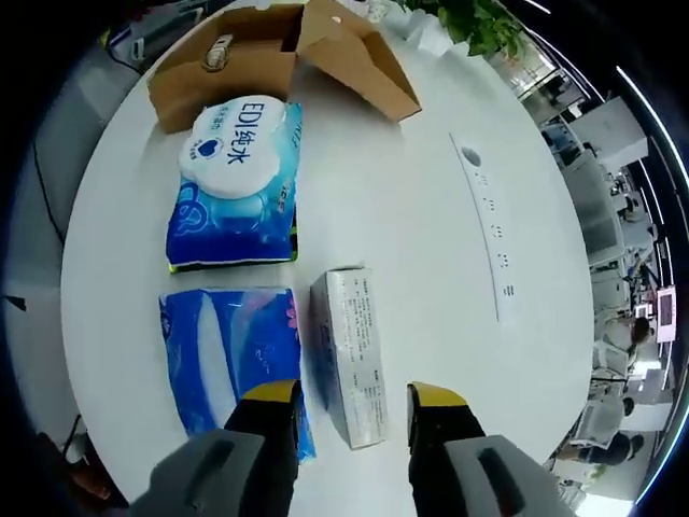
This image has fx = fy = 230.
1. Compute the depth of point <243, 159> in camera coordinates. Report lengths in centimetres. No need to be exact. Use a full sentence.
In camera coordinates, point <243, 159> has a depth of 11 cm.
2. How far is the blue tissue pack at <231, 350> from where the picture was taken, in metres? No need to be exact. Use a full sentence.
The range from the camera to the blue tissue pack at <231, 350> is 0.11 m.
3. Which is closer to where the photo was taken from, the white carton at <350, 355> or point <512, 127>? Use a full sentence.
From the camera's viewpoint, the closer of the white carton at <350, 355> and point <512, 127> is the white carton at <350, 355>.
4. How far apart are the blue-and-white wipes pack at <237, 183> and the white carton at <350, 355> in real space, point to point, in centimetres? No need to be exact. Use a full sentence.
The estimated distance from the white carton at <350, 355> to the blue-and-white wipes pack at <237, 183> is 12 cm.
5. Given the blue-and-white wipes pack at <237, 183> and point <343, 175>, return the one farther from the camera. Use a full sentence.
Measured from the camera, the farther of the blue-and-white wipes pack at <237, 183> and point <343, 175> is point <343, 175>.
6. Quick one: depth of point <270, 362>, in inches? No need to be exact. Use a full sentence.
Point <270, 362> is at a depth of 5 in.
